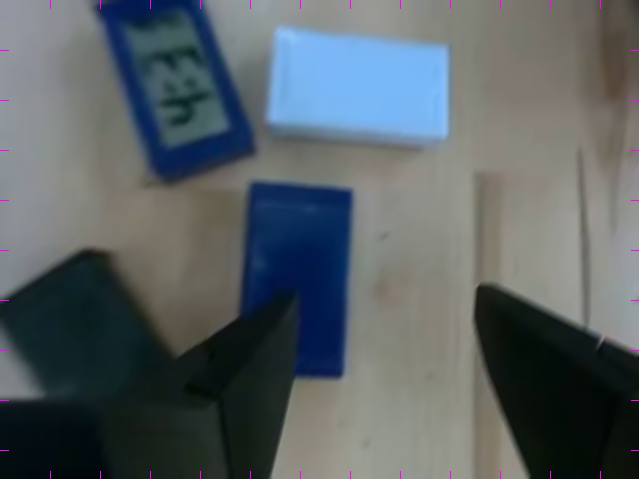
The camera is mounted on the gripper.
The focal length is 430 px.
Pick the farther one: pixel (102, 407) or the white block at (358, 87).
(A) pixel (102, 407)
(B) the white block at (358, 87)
B
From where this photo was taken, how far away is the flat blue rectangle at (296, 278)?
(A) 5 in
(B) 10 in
A
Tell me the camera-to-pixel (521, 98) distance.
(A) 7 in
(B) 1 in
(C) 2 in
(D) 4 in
A
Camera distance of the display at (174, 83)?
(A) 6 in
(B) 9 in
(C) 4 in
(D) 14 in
A
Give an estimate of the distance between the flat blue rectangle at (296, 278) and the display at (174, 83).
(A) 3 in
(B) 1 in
A
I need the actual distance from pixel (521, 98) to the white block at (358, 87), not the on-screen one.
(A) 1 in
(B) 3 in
B
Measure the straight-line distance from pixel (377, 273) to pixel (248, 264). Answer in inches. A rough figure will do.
2 in
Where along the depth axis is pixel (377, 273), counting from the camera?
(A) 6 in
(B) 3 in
A
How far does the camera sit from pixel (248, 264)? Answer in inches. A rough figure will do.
6 in
